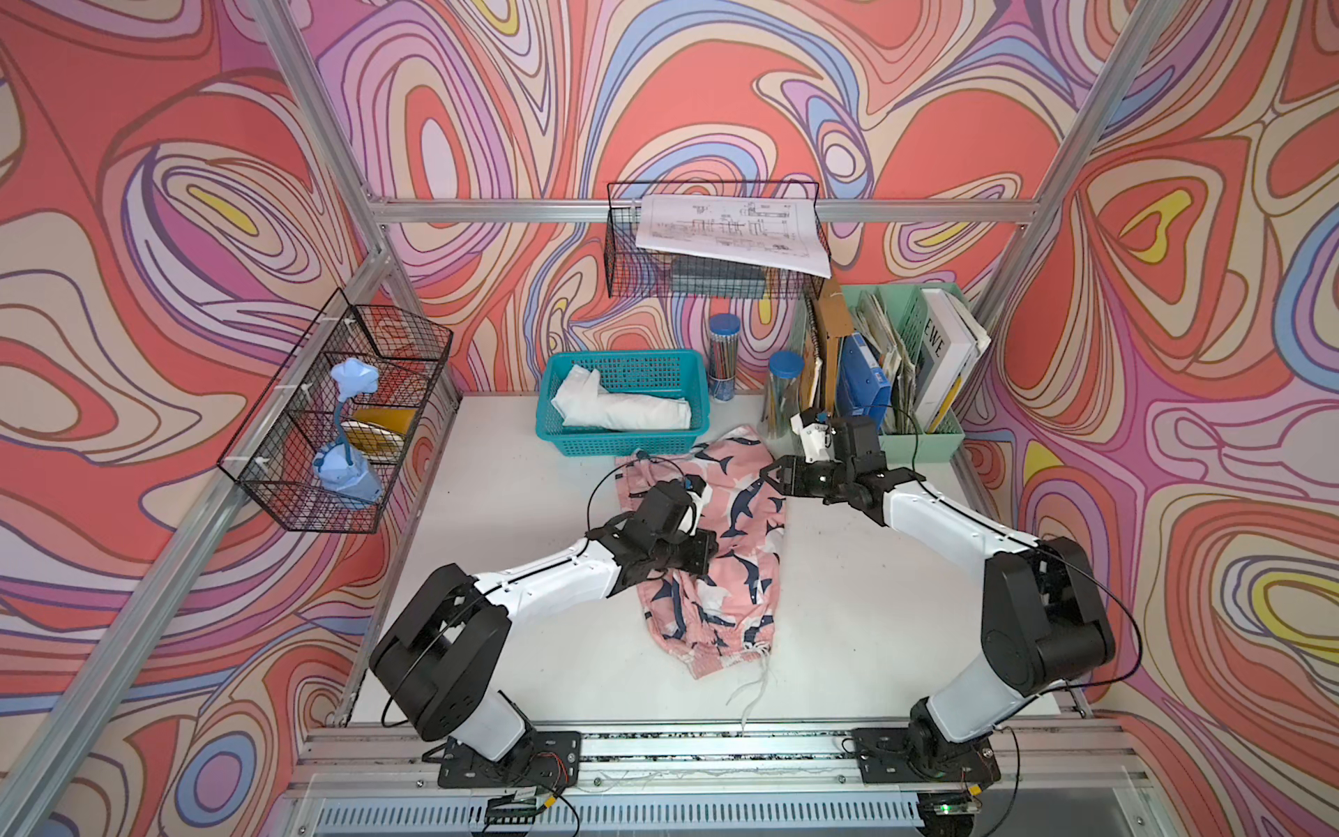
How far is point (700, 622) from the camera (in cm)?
80.7
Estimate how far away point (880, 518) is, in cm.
66.7
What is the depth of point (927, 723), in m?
0.66
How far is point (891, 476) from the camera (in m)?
0.68
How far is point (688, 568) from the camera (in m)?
0.77
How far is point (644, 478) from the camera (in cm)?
101.6
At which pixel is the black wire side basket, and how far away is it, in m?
(342, 432), 0.715 m
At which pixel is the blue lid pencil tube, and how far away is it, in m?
(724, 341), 1.093 m
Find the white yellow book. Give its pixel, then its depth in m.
(955, 340), 0.944 m
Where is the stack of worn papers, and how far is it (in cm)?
(903, 411), 102.0 cm
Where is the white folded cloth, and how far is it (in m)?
(581, 400), 1.117 m
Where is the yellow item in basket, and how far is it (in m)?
(381, 433), 0.718 m
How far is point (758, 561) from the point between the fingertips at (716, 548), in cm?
9.3
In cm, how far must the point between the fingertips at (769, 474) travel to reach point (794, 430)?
10.3
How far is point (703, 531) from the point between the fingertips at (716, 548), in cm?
10.5
